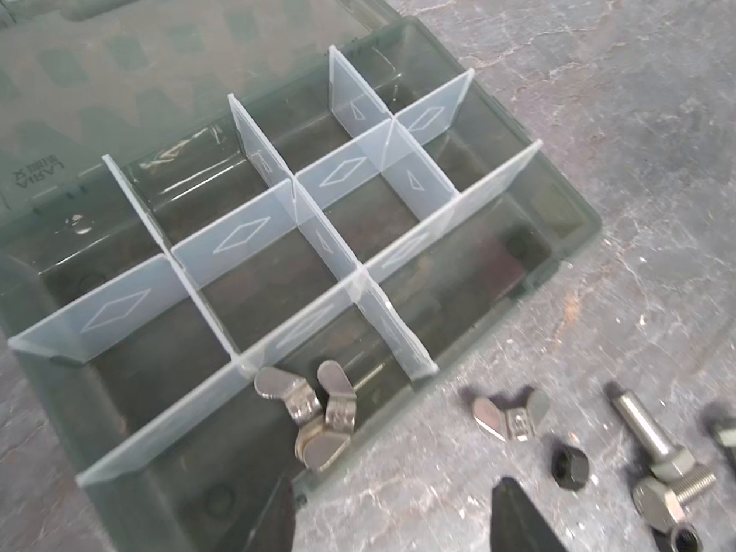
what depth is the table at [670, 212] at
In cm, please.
31.2 centimetres

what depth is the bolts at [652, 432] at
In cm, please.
23.4 centimetres

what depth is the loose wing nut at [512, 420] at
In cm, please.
22.7 centimetres

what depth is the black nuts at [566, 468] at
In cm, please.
22.9 centimetres

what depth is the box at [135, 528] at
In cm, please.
17.8 centimetres

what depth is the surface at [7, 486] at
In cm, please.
20.9 centimetres

